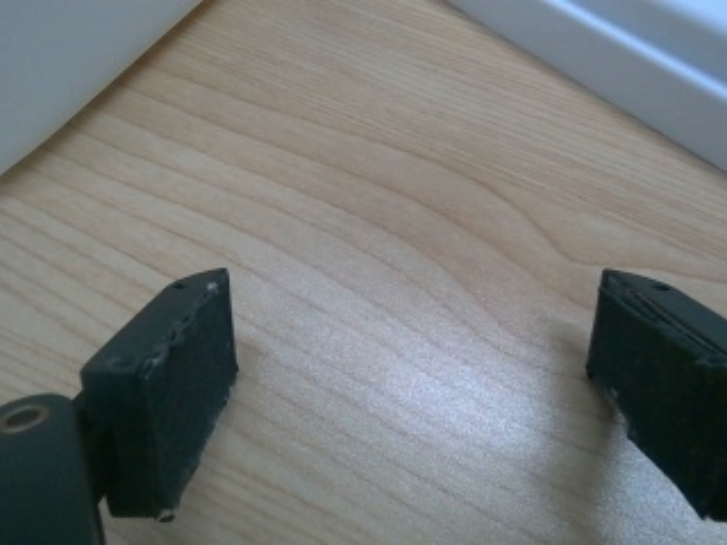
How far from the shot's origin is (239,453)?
10.0 cm

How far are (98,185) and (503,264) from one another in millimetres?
107

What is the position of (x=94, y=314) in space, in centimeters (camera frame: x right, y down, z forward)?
(-6.2, 1.0, 11.5)

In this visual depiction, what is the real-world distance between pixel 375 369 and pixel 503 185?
0.197ft

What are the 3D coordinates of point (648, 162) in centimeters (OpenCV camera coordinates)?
(7.7, -3.0, 13.2)

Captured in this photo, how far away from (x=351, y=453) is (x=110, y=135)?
11.0 cm

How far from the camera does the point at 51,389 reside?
0.351 feet

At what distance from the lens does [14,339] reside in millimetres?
112

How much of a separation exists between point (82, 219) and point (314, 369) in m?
0.073

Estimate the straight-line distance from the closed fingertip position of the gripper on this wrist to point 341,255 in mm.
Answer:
21

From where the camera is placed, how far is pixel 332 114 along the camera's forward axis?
0.467 feet

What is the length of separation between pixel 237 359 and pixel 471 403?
0.170 feet

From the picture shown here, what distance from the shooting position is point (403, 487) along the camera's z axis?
9.7 centimetres

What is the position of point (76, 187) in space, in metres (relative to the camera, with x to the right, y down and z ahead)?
(-0.077, -0.023, 0.132)

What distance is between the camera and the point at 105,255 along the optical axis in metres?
0.122

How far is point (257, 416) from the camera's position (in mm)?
104

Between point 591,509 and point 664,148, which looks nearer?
point 591,509

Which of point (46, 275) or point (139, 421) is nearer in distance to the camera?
point (139, 421)

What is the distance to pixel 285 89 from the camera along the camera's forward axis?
14.7 centimetres

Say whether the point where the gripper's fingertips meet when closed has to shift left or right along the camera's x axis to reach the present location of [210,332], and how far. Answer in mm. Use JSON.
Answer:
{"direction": "left", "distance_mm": 35}

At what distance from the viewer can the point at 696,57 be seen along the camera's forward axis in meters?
0.119

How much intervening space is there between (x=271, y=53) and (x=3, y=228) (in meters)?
0.090

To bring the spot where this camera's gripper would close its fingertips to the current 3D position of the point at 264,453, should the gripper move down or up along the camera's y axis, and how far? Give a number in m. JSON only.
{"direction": "down", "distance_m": 0.030}

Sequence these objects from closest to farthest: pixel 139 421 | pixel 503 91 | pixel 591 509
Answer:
1. pixel 139 421
2. pixel 591 509
3. pixel 503 91

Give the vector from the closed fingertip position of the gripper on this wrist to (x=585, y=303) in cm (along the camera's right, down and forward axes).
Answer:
(4.1, 0.1, 0.2)

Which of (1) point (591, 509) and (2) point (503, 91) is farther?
(2) point (503, 91)

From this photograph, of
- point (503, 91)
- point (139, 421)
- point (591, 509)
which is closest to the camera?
point (139, 421)
